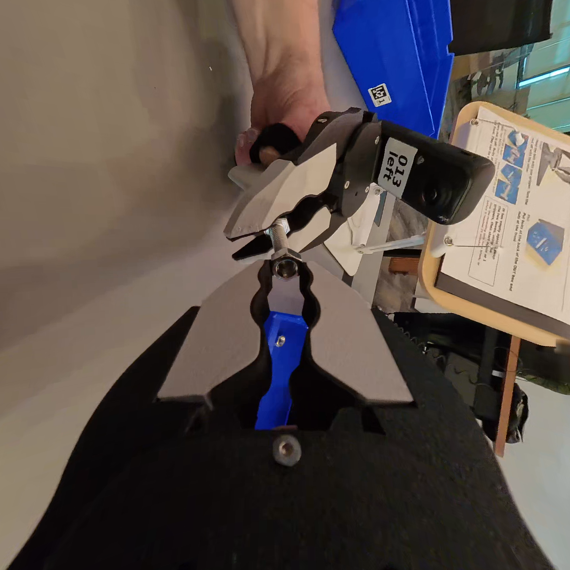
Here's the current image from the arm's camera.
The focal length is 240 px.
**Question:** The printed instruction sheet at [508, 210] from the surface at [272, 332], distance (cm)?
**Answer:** 38 cm

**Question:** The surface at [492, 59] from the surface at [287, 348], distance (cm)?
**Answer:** 577 cm

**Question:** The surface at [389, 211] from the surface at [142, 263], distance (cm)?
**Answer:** 60 cm

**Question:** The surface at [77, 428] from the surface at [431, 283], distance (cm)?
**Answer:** 39 cm

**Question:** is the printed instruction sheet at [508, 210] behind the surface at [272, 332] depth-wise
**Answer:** yes

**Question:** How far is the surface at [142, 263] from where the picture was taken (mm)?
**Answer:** 205 mm

